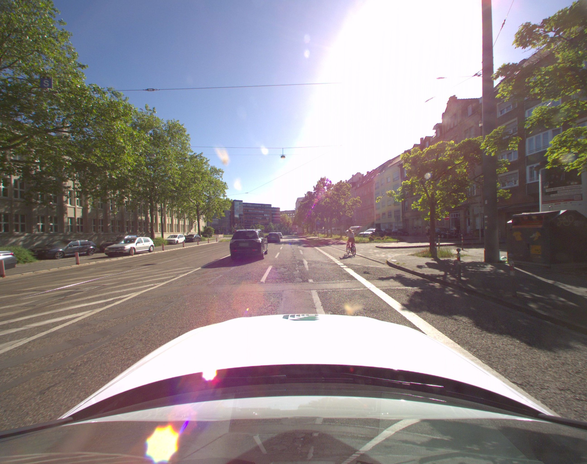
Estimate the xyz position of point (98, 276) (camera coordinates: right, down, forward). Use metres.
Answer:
(-7.74, 1.76, 8.52)

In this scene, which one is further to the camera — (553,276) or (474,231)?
(474,231)

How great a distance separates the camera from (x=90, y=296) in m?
5.76

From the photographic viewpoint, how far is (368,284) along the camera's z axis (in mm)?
6391

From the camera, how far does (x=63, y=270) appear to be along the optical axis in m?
10.5

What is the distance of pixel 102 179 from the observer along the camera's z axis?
25.2 metres

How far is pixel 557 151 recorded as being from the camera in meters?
7.04

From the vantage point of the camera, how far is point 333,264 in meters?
10.2

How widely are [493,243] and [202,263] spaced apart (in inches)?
498

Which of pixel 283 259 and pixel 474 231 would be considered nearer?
pixel 283 259

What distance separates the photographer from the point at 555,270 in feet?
21.4

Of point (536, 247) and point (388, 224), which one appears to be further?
point (388, 224)

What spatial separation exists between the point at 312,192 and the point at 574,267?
35.6 m

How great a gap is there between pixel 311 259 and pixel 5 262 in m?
12.6

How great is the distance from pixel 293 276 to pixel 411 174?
307 inches

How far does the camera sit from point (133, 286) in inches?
265

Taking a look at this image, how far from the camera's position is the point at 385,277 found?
7.37m

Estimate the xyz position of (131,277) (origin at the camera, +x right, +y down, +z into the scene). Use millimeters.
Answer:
(-6190, 1721, 8173)

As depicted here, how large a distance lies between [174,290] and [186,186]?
2573 centimetres

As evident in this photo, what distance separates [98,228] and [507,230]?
4477 cm

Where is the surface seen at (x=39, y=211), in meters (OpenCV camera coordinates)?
(-29.24, -2.16, 24.93)

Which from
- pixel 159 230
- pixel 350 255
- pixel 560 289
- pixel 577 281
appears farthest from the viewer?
pixel 159 230

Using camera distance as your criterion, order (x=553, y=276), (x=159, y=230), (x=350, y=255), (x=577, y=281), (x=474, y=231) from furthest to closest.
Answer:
1. (x=159, y=230)
2. (x=474, y=231)
3. (x=350, y=255)
4. (x=553, y=276)
5. (x=577, y=281)
